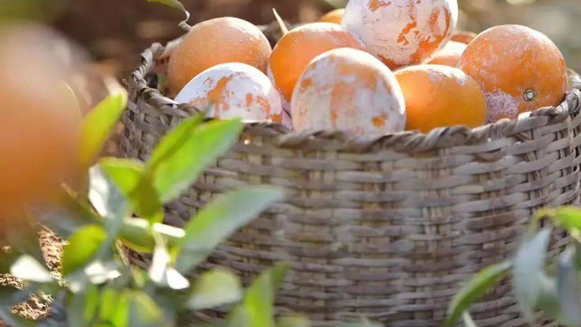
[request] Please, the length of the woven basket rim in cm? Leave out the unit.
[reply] 28.3
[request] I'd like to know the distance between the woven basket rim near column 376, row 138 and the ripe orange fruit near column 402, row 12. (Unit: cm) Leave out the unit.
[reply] 14.4
